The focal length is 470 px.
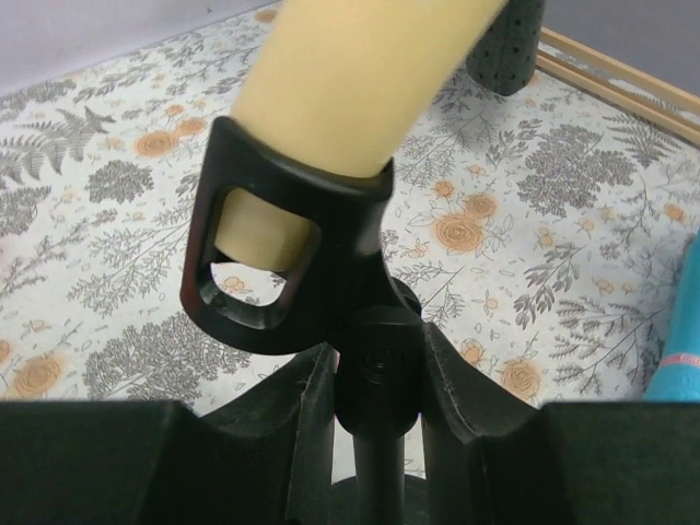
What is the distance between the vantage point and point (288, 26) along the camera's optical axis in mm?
79

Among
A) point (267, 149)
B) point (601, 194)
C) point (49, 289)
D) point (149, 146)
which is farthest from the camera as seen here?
point (149, 146)

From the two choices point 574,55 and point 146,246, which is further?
point 574,55

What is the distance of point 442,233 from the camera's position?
40.9 centimetres

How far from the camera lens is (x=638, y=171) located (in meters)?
0.456

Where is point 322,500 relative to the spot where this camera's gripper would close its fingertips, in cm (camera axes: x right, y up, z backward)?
(-1.6, -2.6, 5.7)

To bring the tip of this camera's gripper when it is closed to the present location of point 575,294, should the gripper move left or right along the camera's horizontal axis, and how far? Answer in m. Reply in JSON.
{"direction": "right", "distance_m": 0.172}

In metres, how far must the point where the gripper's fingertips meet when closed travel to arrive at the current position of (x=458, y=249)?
0.263

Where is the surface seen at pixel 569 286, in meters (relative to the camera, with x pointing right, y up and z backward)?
(0.180, -0.019, -0.370)

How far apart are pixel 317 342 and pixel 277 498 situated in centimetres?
5.0

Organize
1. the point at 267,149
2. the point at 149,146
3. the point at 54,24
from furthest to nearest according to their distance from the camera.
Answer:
the point at 54,24 > the point at 149,146 > the point at 267,149

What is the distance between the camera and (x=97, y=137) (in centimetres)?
49.7

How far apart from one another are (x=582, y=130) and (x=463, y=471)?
1.733 feet

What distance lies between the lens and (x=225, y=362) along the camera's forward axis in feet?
1.106

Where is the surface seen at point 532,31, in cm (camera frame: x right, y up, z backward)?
(15.3, 19.4, -38.3)

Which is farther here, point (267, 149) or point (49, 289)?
point (49, 289)

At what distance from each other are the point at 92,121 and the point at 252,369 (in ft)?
1.139

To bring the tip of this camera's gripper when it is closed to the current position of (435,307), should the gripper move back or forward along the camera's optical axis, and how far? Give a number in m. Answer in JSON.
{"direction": "forward", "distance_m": 0.213}

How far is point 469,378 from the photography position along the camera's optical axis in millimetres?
94

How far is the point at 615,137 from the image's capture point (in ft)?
1.607

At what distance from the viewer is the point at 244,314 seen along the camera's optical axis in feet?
0.334

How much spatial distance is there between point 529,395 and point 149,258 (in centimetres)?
31.3

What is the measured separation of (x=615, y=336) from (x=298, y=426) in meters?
0.343

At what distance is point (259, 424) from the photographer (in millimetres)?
71

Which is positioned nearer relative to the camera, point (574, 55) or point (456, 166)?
point (456, 166)

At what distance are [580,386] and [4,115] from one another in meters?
0.608

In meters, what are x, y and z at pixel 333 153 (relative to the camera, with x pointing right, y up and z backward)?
(-0.003, 0.019, -0.084)
